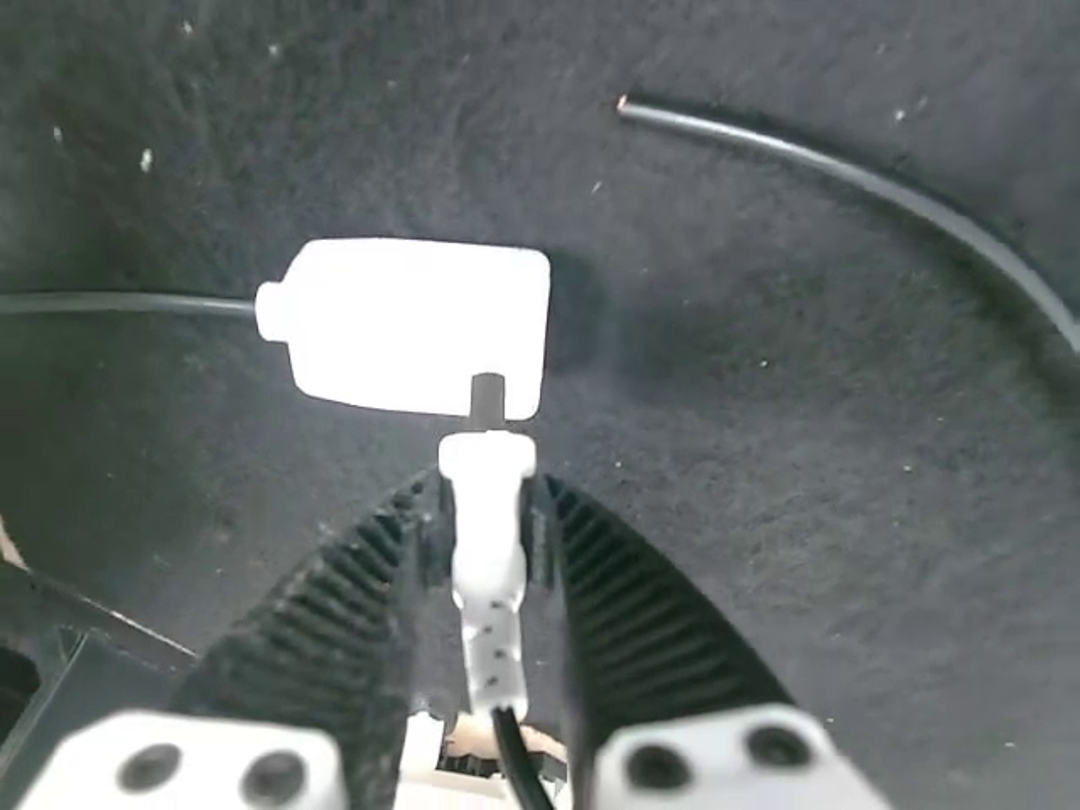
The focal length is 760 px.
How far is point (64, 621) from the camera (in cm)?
23.6
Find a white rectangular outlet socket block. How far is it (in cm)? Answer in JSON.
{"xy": [392, 324], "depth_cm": 13.2}
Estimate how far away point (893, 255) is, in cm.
14.4
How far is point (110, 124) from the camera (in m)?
0.140
